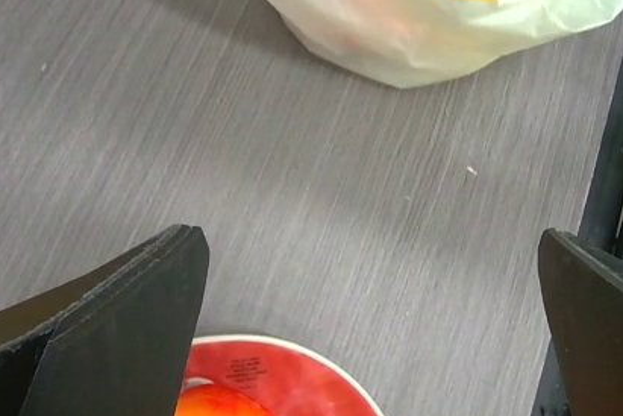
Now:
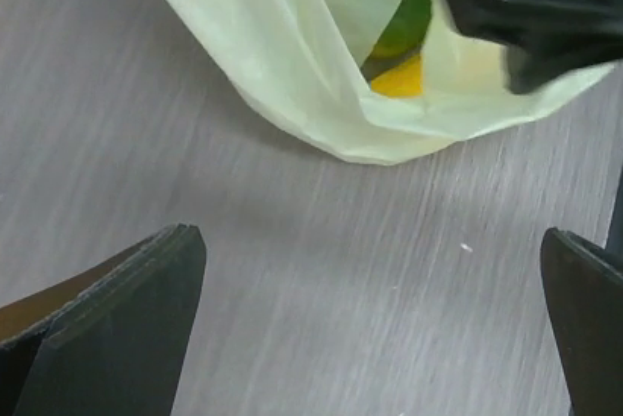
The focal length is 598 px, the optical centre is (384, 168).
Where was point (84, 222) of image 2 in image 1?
[124, 103]
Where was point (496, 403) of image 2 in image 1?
[491, 311]
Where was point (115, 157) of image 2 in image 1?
[158, 47]
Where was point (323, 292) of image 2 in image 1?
[343, 194]
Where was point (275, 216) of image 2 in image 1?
[303, 120]
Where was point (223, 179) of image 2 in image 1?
[257, 81]
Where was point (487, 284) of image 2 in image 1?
[488, 205]
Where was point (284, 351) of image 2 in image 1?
[304, 243]
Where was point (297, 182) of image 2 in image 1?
[325, 93]
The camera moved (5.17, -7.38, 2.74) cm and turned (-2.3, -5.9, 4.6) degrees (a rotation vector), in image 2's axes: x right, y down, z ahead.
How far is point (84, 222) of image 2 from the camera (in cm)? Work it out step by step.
Match in image 1: (124, 103)
Lens distortion: small
Without the rotation = (124, 103) rotated by (2.3, 5.9, -4.6) degrees = (188, 100)
Shift in y = 100 - 222 = -122 px
Pixels from centre = 100 - 168 = -68 px
Depth = (focal length · move down - pixels from centre · move ahead) / shift = (598 · (-7.38) - (-68) · 2.74) / (-122) = (-4413.24 - (-186.32)) / (-122) = -4226.92 / (-122) = 34.6 cm
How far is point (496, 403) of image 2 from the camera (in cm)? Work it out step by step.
Match in image 1: (491, 311)
Lens distortion: small
Without the rotation = (491, 311) rotated by (2.3, 5.9, -4.6) degrees = (565, 277)
Shift in y = 277 - 403 = -126 px
Pixels from centre = 277 - 168 = 109 px
Depth = (focal length · move down - pixels from centre · move ahead) / shift = (598 · (-7.38) - 109 · 2.74) / (-126) = (-4413.24 - 298.66) / (-126) = -4711.9 / (-126) = 37.4 cm
